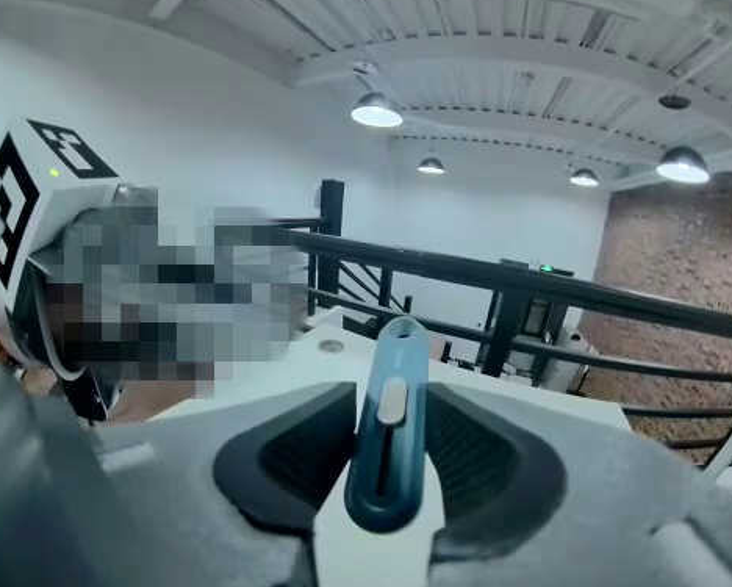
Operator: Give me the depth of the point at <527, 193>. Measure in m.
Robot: 4.52 metres
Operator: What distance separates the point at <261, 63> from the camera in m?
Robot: 1.99 metres
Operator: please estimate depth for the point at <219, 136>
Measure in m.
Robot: 2.09 metres
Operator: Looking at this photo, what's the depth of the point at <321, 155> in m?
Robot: 3.55 metres
